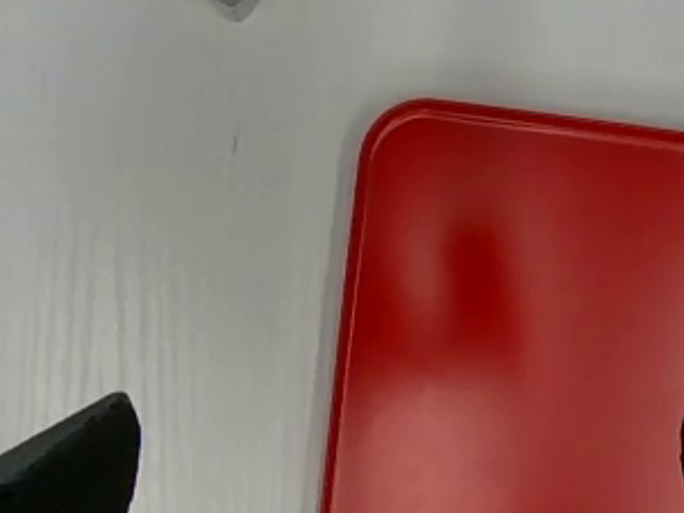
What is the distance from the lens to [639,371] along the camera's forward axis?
30.2cm

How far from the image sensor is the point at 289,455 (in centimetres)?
30.8

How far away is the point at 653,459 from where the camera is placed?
0.993 feet

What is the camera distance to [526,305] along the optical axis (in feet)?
0.99

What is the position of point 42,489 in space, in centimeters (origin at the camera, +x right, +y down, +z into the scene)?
(-3.8, 3.0, 11.5)

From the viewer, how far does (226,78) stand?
0.30 metres

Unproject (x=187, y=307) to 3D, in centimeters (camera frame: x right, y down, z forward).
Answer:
(-5.2, 1.8, 30.8)

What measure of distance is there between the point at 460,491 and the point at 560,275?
0.272 ft

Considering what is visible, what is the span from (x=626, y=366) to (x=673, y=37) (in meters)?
0.11

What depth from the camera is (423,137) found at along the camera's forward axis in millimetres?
301

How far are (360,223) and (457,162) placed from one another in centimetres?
3.9

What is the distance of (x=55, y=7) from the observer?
12.04 inches

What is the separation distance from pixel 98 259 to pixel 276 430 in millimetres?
83

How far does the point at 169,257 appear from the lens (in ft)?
1.01

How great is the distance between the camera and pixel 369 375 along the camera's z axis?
30.5 cm

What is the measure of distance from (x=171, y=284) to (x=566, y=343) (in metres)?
0.14

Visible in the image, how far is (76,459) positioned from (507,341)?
0.20m

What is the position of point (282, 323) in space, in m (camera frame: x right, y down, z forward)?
(-0.020, 0.023, 0.307)
